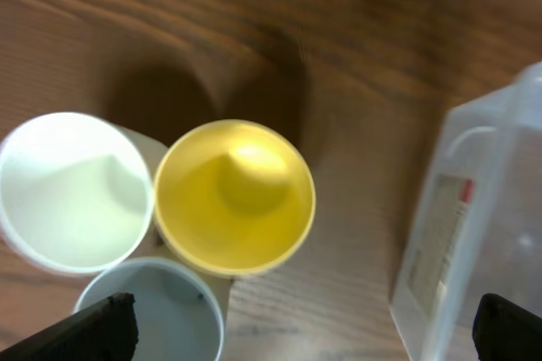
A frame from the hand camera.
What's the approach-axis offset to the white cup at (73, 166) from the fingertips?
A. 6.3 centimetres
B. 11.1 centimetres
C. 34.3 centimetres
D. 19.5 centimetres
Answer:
B. 11.1 centimetres
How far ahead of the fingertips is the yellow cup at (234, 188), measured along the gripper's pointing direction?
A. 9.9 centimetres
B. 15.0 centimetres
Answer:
B. 15.0 centimetres
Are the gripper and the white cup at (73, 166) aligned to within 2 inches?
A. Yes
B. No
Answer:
B. No
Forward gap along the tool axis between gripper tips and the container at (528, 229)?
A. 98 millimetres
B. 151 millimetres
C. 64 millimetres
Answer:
B. 151 millimetres
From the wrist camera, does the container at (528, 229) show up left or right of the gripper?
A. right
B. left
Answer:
A. right
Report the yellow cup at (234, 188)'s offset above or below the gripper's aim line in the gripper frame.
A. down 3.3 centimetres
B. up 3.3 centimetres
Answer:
A. down 3.3 centimetres
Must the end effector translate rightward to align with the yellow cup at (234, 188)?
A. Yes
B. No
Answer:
B. No
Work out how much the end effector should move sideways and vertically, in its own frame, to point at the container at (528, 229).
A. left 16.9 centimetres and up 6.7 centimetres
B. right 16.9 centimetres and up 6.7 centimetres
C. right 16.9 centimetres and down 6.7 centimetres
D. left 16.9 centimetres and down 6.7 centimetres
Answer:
C. right 16.9 centimetres and down 6.7 centimetres
